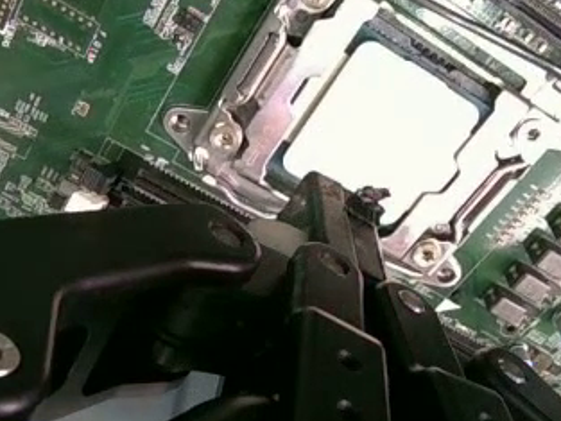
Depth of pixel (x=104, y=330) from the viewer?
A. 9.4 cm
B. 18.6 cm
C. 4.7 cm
A
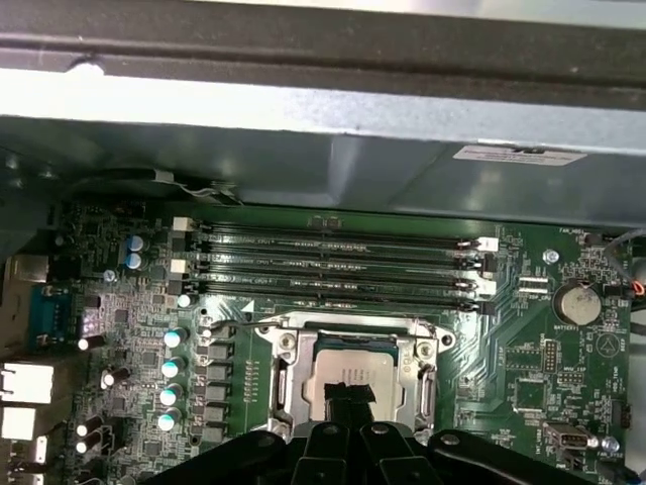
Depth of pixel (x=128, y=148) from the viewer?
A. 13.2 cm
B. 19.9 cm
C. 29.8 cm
A
